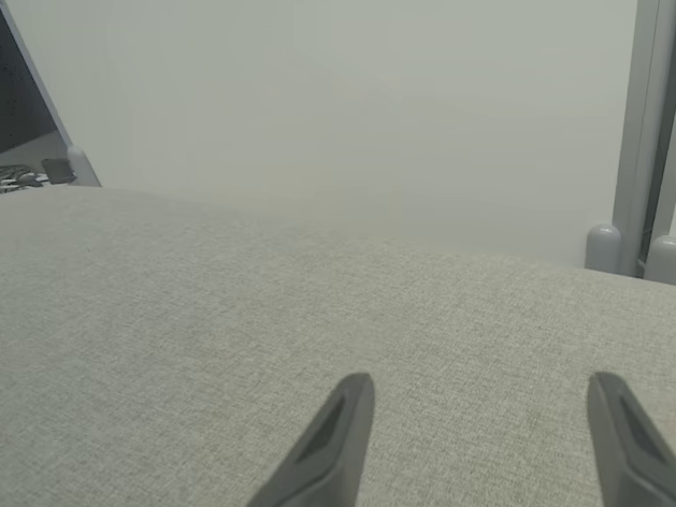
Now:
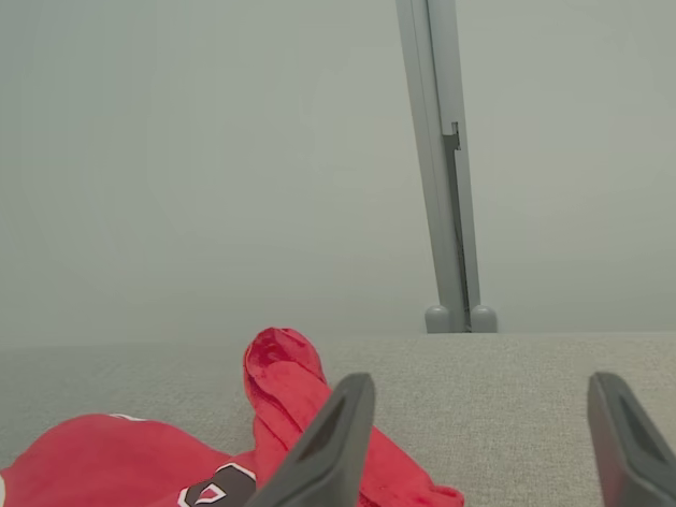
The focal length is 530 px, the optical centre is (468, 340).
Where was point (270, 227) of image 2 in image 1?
[415, 83]
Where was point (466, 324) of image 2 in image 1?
[640, 258]
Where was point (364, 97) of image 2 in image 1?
out of view
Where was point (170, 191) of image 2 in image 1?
[304, 20]
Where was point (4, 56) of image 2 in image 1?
out of view
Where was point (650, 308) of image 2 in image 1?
out of view
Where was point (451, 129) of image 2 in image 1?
out of view
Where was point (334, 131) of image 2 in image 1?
out of view
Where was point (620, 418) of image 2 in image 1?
on the gripper
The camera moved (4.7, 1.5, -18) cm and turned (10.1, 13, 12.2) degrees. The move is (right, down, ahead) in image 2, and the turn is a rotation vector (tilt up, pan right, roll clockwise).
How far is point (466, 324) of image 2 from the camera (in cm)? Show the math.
Match in image 1: (640, 258)
Lens distortion: small
Corrected for the turn = (640, 258) rotated by (-10.1, -13, -12.2) degrees = (503, 333)
Shift in x = 503 − 466 = 37 px
Pixels from centre = 503 − 468 = 35 px
Depth = (focal length × move right − pixels from centre × move ahead) / shift = (530 × 4.7 − 35 × (-18)) / 37 = (2491 − (-630)) / 37 = 3121 / 37 = 84.4 cm
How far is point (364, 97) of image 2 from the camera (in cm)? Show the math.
Match in image 1: out of view, so can't triangulate
Depth ≈ 68.1 cm
